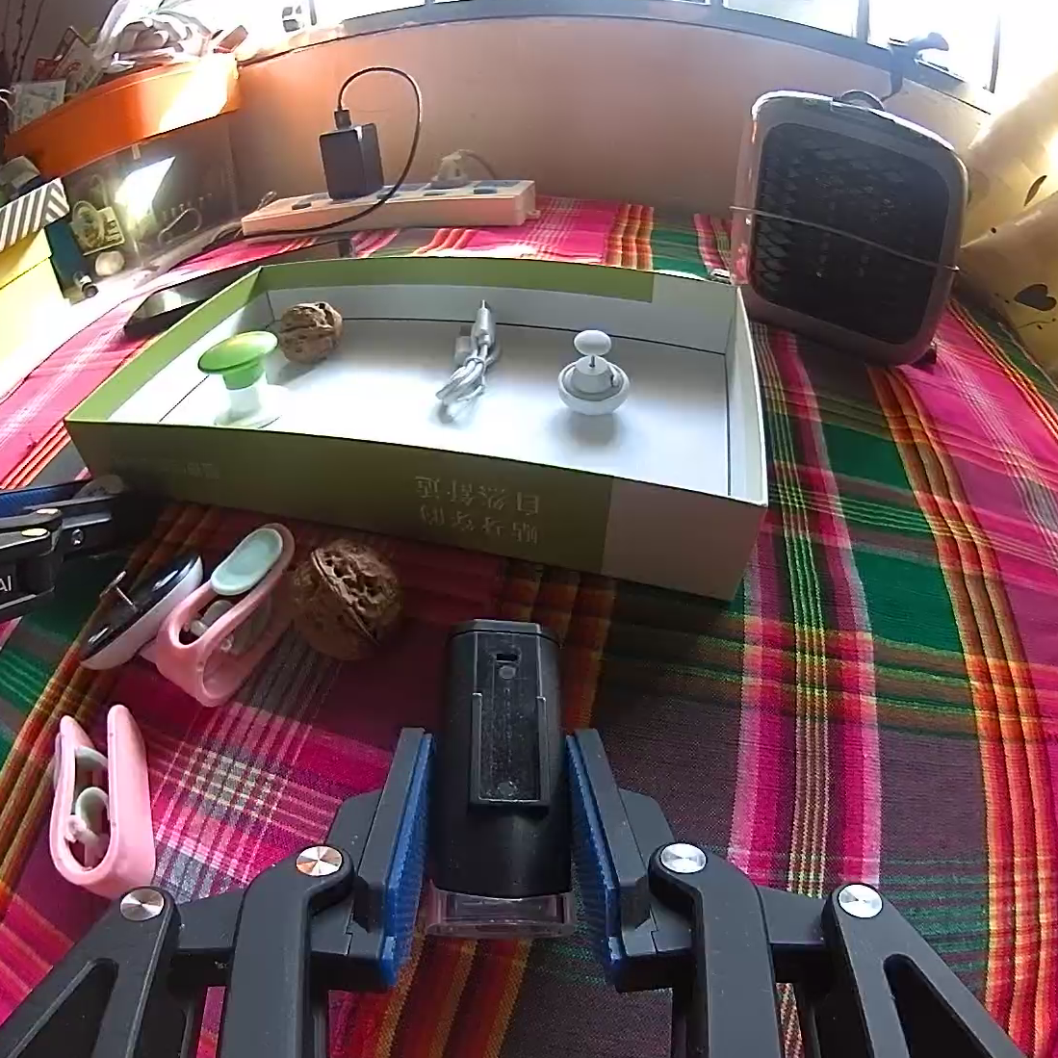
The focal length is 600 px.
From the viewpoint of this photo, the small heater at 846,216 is 0.19 m away.
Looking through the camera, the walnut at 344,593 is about 0.13 m away.
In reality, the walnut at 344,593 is 0.03 m wide.
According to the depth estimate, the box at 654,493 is 0.13 m from the camera.
